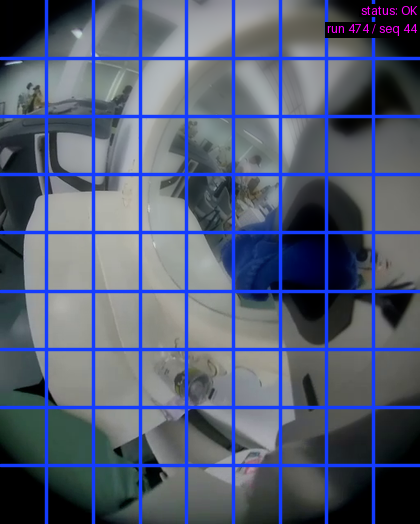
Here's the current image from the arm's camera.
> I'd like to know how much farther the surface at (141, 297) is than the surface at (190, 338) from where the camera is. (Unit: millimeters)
~99 mm.
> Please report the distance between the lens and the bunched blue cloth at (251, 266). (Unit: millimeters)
~95 mm.
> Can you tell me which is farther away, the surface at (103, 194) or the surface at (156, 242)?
The surface at (103, 194).
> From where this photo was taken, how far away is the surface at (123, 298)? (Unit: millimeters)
~290 mm.
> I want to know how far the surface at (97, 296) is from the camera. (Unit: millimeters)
~256 mm.
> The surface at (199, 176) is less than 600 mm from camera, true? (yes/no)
No.
